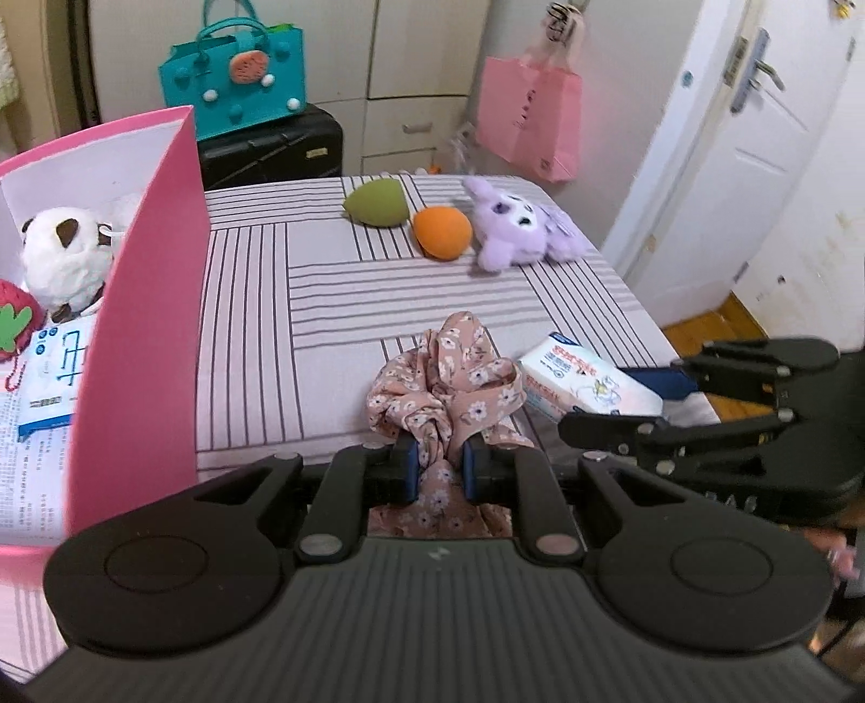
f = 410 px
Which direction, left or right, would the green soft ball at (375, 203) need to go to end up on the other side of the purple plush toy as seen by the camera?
Right.
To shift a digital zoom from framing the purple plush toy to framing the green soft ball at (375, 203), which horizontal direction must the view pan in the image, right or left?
Left.
